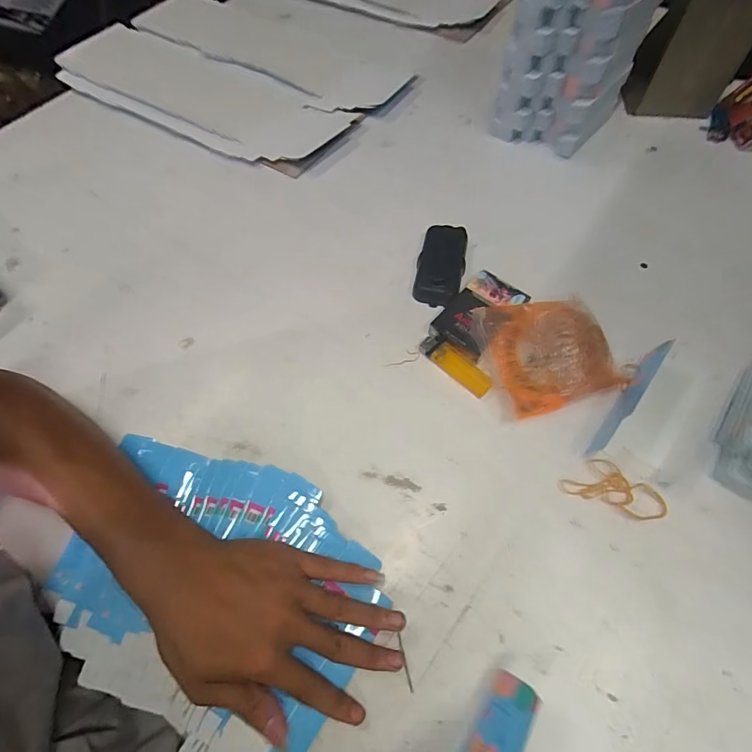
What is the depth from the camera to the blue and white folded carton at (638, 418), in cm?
39.2
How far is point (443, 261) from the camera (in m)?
0.470
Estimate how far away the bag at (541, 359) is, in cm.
41.7
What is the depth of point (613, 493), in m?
0.364
